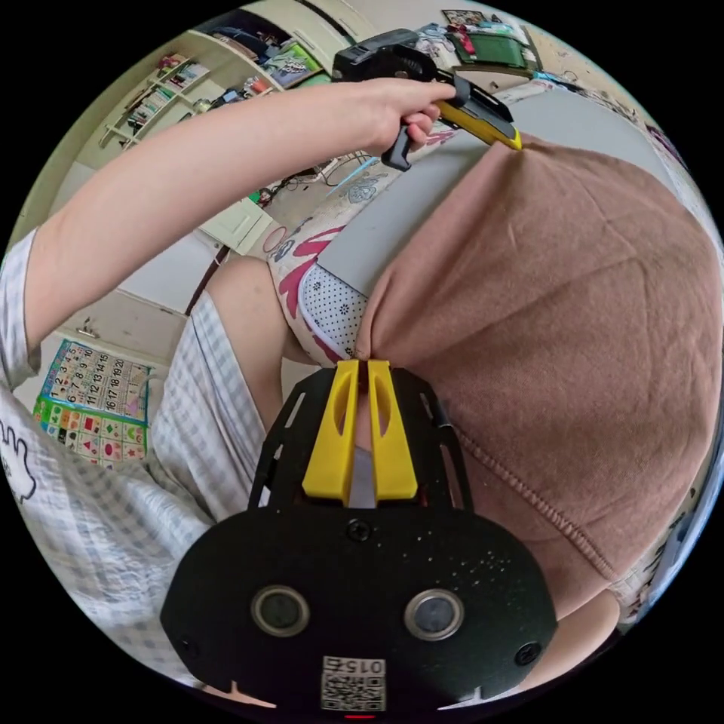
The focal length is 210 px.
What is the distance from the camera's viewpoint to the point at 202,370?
8.29 inches

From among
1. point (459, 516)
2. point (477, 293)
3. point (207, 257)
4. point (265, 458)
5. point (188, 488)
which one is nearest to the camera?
point (459, 516)

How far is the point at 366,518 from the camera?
0.155 feet

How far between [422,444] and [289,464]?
0.155 feet

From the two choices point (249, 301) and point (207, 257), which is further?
point (207, 257)

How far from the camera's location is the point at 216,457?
7.55 inches

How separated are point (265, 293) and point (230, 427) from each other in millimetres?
183

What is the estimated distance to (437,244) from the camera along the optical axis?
134 mm

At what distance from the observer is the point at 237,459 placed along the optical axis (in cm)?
20.4

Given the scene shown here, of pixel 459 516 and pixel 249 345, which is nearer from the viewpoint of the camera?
pixel 459 516

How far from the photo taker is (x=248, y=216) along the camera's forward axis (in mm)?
1194

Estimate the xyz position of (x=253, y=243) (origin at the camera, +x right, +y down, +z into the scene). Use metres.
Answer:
(-0.859, -0.965, 1.365)

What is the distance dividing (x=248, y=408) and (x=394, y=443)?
0.718 feet

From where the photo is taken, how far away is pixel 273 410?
0.907 ft

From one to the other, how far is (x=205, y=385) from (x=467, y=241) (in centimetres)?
29.5

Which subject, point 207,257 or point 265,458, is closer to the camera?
point 265,458

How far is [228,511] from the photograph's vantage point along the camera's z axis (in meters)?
0.168

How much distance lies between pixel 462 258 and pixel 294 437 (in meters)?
0.151

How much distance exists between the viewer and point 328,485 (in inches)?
2.39

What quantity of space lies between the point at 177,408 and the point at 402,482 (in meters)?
0.272

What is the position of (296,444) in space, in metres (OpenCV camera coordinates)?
(-0.024, 0.028, 0.072)

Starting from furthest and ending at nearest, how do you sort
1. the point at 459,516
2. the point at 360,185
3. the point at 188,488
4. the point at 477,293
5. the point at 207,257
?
1. the point at 207,257
2. the point at 360,185
3. the point at 188,488
4. the point at 477,293
5. the point at 459,516

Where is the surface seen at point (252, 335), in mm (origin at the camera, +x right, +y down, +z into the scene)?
(-148, -43, 257)
